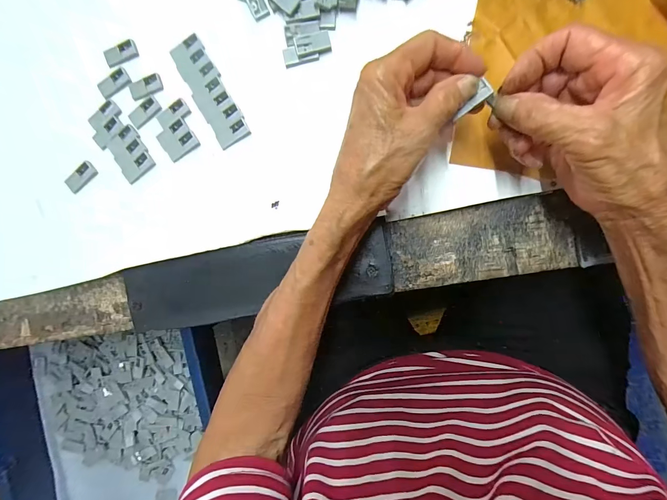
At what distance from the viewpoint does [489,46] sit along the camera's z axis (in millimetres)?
244

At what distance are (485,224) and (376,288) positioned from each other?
9.9 cm

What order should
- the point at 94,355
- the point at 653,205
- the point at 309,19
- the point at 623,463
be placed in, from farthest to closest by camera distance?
the point at 94,355
the point at 309,19
the point at 623,463
the point at 653,205

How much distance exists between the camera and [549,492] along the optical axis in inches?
7.01

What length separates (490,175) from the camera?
241 mm

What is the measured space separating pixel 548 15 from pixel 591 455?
30.8 centimetres

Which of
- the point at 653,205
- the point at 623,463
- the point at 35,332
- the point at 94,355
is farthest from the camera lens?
the point at 94,355

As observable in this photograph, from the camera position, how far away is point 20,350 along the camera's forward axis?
44.4cm

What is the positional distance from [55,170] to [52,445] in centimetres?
39.6

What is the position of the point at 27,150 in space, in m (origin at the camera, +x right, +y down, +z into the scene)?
(-0.344, -0.112, 0.364)

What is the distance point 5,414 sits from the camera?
17.08 inches

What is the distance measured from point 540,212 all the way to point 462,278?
0.077 m

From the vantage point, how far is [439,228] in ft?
0.835

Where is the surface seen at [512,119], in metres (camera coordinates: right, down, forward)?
(0.105, -0.077, 0.190)

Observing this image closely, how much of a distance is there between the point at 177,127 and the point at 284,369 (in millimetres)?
209

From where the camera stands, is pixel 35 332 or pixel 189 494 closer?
pixel 189 494

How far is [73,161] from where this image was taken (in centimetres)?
41.4

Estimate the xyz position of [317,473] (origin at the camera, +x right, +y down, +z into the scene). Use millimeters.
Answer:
(-10, 149, 215)

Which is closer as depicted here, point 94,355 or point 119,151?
point 119,151

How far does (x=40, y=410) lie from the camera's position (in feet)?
1.522

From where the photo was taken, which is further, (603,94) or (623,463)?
(623,463)

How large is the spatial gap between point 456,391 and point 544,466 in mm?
79

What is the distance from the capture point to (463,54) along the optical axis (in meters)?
0.189
